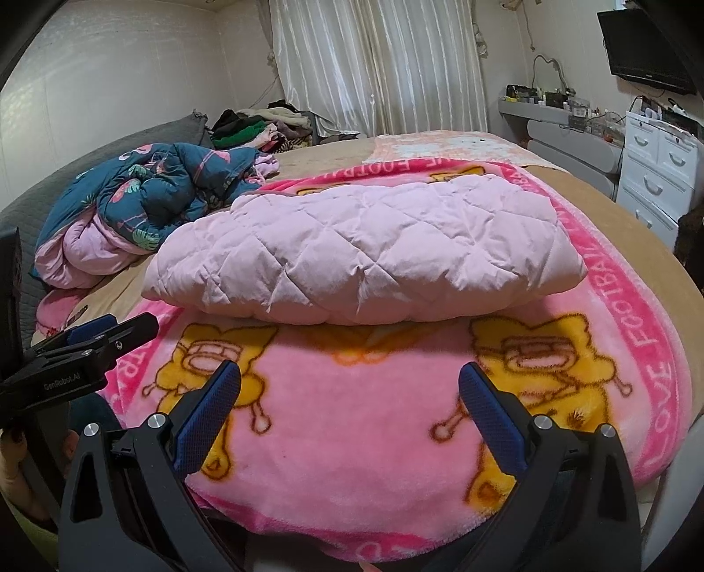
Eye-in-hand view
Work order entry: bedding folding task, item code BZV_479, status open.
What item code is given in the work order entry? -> The item code is BZV_479.
The spot at (376,119) is how far from the camera? -> 2345 mm
Compare the pink cartoon blanket at (352,431) with the spot at (207,371): which one is closer to the camera? -> the pink cartoon blanket at (352,431)
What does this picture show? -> A bedroom seen past black gripper jaws, with a folded quilted item on a bright patterned blanket spread over a bed.
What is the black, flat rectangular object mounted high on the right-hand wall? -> It is a television.
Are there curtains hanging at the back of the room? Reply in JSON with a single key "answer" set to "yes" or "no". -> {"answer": "yes"}
